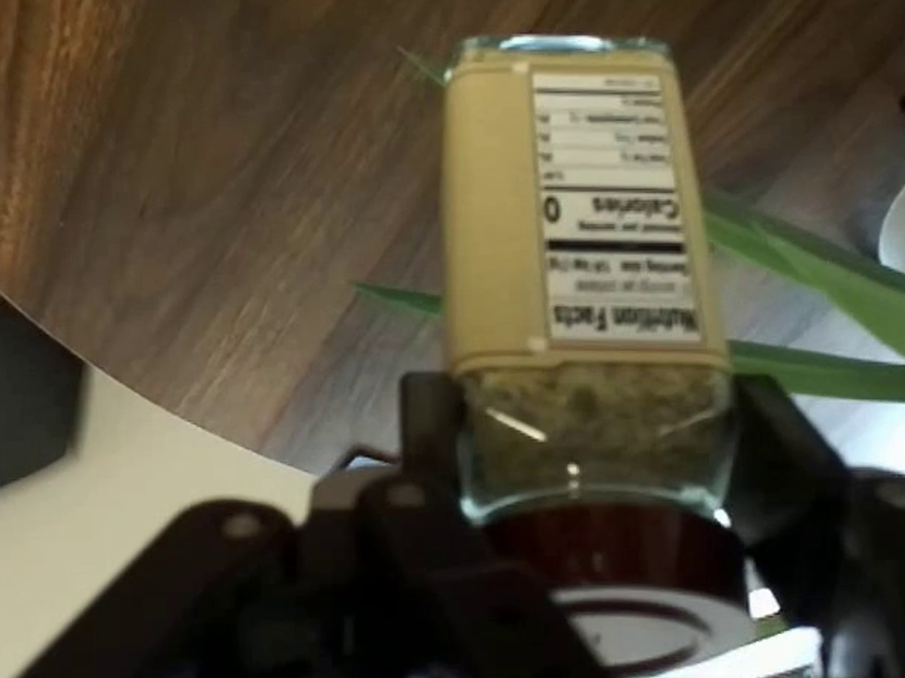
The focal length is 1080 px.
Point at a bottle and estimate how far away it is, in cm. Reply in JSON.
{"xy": [585, 333], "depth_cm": 15.8}
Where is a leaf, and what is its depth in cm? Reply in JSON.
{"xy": [814, 373], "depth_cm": 31.2}
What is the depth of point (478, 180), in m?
0.173
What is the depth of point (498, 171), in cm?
17.3
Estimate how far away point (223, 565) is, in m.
0.110
